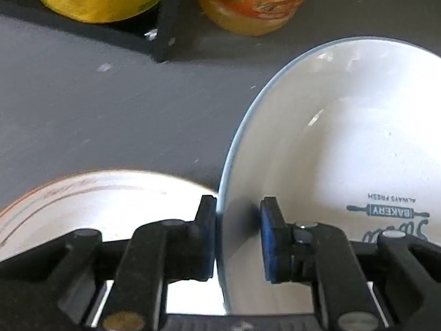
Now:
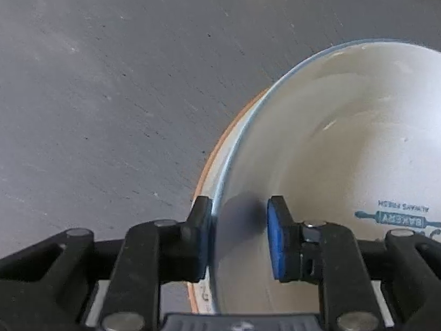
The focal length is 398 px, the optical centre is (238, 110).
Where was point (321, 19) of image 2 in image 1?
[78, 113]
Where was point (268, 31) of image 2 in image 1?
[25, 132]
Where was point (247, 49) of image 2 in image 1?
[5, 154]
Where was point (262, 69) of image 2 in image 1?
[18, 174]
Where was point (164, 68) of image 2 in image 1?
out of view
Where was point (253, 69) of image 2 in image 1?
[10, 174]
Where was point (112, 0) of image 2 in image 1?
out of view
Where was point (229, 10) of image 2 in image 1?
out of view
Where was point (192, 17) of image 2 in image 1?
out of view
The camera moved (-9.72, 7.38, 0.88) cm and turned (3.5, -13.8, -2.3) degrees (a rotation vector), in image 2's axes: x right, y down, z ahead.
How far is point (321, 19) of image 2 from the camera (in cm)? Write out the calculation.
Same point in image 1: (78, 113)
Lens distortion: too large to triangulate
Depth by eye ~ 25.2 cm
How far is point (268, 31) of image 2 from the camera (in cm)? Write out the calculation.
Same point in image 1: (25, 132)
Lens distortion: too large to triangulate
Depth by eye ~ 24.4 cm
